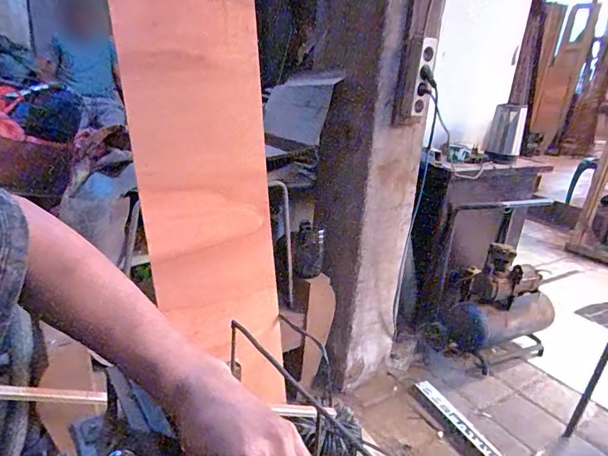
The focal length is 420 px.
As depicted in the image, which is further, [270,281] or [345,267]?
[345,267]

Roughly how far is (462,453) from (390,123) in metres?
1.03

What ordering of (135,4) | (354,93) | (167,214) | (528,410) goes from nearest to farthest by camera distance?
(135,4) → (167,214) → (354,93) → (528,410)

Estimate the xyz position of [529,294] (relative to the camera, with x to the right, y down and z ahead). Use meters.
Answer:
(0.929, 0.274, 1.737)

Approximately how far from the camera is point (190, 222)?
1.09 meters

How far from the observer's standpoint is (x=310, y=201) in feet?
4.54

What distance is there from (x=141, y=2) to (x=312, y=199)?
2.355ft

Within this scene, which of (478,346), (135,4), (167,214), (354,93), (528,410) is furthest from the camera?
(478,346)

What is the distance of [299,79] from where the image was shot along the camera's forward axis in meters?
1.38

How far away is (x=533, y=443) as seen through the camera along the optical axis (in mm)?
1365

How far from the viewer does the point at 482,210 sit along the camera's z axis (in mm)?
1671

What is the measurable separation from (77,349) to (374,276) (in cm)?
89.6

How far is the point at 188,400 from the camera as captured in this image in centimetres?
29.7

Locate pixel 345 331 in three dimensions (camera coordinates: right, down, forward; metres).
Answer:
(0.146, 0.362, 1.464)

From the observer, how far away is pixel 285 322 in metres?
1.22

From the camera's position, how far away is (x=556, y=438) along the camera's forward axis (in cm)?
138.6

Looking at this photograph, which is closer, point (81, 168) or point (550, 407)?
point (81, 168)

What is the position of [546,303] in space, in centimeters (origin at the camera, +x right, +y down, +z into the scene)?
(106.8, 33.1, 185.5)

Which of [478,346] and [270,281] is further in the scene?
[478,346]

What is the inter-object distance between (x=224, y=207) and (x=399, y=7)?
0.88 metres

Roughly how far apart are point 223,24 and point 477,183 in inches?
46.09

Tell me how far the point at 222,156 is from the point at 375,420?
3.268 ft

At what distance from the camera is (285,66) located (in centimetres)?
141.4
